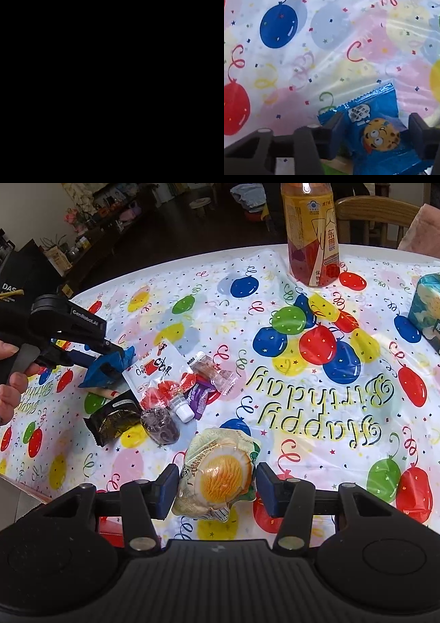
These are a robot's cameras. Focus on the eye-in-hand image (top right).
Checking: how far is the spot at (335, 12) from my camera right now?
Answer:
approx. 20.5 cm
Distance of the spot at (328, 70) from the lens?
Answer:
approx. 19.6 cm
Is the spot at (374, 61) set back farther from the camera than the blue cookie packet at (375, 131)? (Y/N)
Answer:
Y
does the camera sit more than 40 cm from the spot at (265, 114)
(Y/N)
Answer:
N
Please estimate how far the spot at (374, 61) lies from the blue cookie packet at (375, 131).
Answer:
approx. 7.4 cm
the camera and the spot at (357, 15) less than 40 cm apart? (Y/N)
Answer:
Y
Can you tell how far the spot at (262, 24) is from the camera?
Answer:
approx. 20.5 cm
